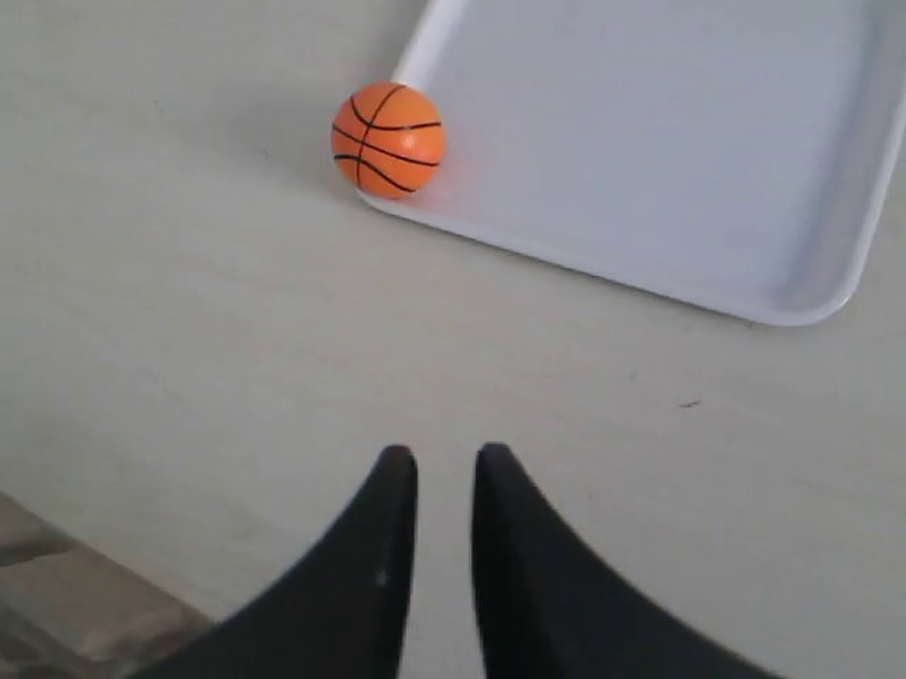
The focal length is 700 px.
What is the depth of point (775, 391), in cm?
30.7
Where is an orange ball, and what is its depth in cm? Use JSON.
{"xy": [388, 139], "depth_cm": 34.2}
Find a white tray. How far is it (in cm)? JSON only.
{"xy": [793, 304], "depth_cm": 31.3}
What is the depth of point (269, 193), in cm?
42.2
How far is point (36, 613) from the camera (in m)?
0.327
